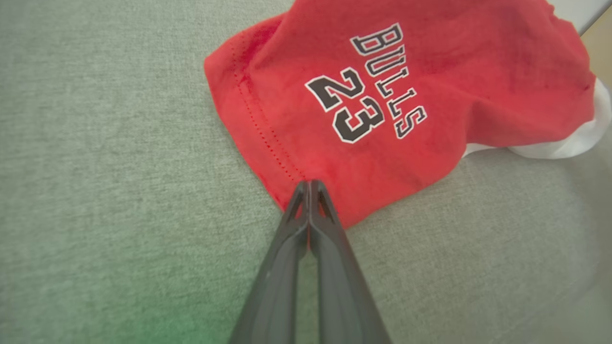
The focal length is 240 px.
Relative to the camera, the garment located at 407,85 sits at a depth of 13.7cm.
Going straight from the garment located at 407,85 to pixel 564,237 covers 14.4cm.
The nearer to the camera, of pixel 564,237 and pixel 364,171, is pixel 364,171.
